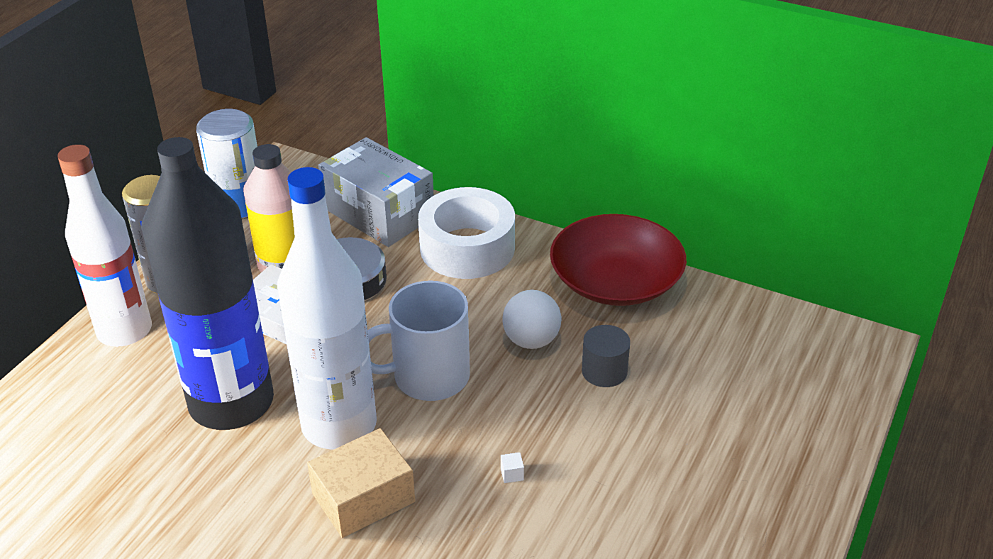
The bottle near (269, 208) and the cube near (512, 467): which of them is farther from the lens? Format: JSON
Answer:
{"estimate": "bottle"}
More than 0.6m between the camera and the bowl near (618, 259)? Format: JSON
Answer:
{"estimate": true}
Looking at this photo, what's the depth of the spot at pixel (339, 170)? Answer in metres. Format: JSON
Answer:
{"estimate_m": 1.41}
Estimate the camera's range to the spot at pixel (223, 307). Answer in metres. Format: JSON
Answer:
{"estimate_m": 1.08}
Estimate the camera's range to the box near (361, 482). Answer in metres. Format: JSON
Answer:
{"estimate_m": 1.07}
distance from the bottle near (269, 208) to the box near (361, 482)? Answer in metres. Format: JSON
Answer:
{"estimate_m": 0.37}
